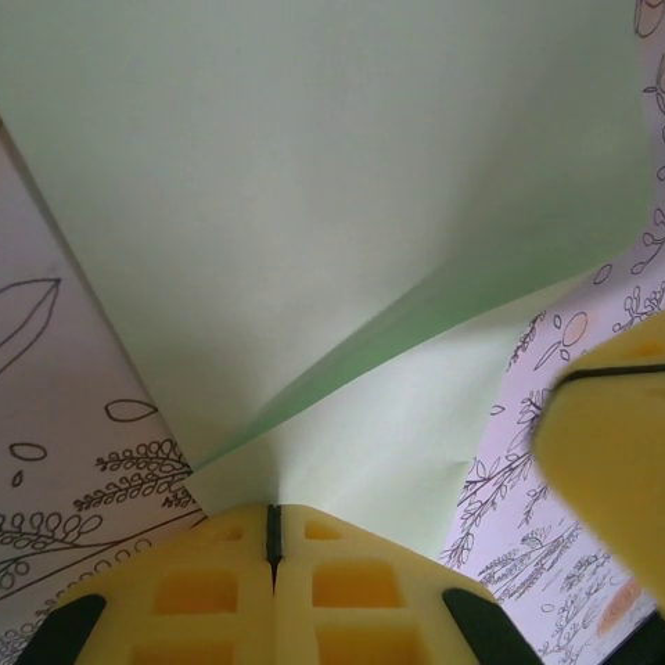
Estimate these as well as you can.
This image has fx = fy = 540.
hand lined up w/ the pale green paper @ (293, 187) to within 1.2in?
no
